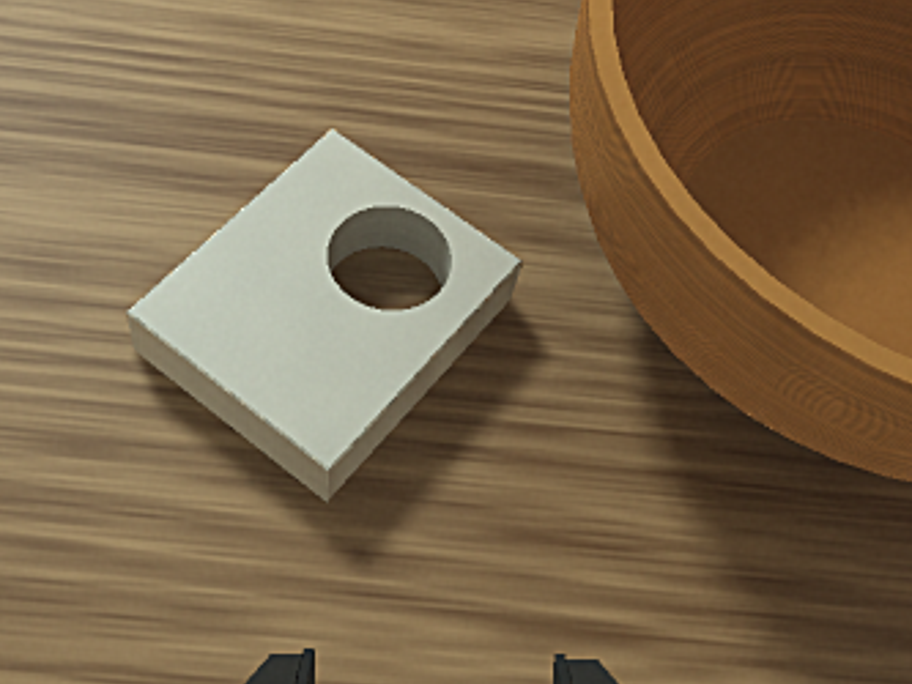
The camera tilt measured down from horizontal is 60°.
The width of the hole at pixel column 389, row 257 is 2.7 centimeters.
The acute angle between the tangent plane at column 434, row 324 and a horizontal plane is 0°.
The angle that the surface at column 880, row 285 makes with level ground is 0°.
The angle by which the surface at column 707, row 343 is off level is 80°.
